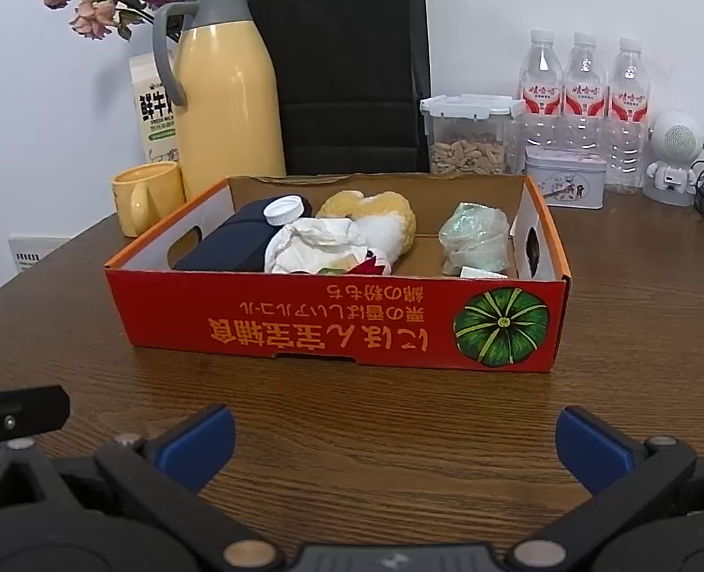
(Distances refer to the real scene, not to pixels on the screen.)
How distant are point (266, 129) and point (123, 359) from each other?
35.0 centimetres

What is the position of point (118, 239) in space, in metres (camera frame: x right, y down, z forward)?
(-0.313, -0.062, 0.605)

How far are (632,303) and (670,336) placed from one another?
5.4 centimetres

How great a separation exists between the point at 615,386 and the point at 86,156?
1096 millimetres

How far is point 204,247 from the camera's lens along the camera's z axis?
36.0cm

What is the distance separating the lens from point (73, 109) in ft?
3.044

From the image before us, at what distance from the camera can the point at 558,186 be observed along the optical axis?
0.568 meters

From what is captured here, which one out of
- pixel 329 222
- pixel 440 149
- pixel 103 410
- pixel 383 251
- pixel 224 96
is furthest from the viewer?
pixel 440 149

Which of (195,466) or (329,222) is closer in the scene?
(195,466)

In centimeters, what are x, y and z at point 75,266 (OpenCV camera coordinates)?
(-34.4, -2.5, 54.3)

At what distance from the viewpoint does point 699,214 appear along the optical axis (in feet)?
1.781

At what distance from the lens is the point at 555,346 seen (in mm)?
292

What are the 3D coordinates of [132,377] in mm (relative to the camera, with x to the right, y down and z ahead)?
(-165, 67, 339)

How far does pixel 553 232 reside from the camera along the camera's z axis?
1.079 ft

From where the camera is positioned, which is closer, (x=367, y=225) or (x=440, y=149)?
(x=367, y=225)

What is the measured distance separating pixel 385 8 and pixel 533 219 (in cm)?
35.1

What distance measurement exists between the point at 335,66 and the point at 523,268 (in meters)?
0.393

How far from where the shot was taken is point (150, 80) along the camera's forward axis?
0.638 metres

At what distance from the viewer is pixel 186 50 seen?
1.719ft

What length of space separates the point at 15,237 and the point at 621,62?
4.953 feet

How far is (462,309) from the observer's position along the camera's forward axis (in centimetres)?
29.1

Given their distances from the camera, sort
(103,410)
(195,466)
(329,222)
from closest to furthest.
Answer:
(195,466) < (103,410) < (329,222)

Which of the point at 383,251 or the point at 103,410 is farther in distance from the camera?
the point at 383,251
